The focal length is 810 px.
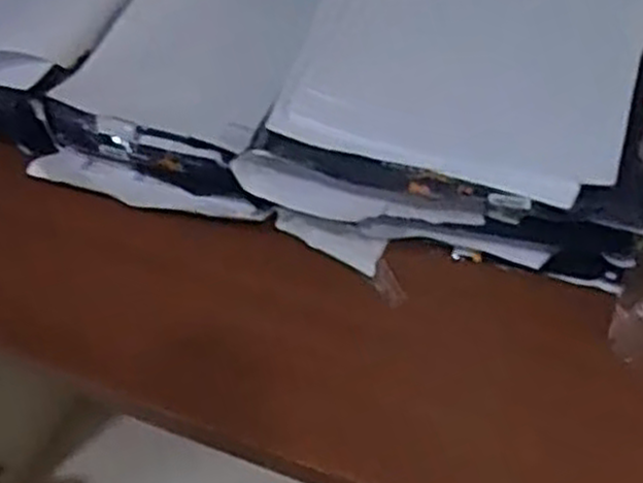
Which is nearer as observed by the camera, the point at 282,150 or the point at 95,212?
the point at 282,150

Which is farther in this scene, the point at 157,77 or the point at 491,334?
the point at 157,77

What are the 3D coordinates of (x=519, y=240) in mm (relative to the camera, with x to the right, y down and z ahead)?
(138, 0, 570)

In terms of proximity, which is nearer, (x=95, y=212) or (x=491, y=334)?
(x=491, y=334)

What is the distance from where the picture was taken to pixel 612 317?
1.799 feet

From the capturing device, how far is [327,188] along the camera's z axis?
1.905 ft

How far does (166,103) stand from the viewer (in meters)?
0.68

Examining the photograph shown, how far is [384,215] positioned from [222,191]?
13.7 centimetres

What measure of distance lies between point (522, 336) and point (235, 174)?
0.760 feet

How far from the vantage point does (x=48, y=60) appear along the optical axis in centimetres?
71.9

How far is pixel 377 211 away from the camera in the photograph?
0.58 meters

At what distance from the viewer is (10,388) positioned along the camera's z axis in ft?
3.60

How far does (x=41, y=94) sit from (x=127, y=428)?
0.75 m

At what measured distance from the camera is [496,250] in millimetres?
583

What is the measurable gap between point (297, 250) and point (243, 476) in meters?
0.74

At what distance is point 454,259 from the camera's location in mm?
599

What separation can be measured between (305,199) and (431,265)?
10.5 centimetres

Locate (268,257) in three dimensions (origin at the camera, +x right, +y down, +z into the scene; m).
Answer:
(-0.041, 0.013, 0.623)

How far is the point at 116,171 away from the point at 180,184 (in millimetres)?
64

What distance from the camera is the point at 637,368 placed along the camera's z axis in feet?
1.73

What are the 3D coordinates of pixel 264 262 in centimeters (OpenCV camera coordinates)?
(-4.4, 1.6, 62.1)
